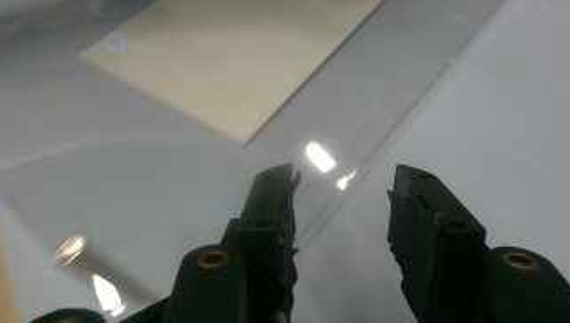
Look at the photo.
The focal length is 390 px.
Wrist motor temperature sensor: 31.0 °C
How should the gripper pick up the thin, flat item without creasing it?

Gently, by one edge

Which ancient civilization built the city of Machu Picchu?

The Inca civilization built Machu Picchu.

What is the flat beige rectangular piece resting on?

A smooth grey surface

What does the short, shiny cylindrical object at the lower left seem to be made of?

Metal

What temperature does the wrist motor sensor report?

31.0 °C

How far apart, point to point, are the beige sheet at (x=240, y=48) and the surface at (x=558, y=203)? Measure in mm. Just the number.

181

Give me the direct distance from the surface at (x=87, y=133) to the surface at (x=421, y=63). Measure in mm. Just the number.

181

